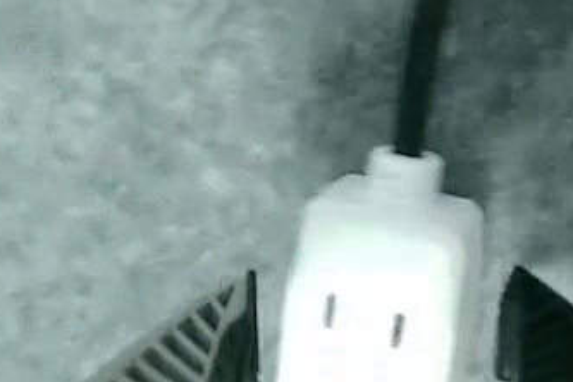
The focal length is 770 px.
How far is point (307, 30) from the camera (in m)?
0.141
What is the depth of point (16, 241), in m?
0.180
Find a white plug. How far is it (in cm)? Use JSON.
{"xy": [382, 293], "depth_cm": 12.9}
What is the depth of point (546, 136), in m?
0.131
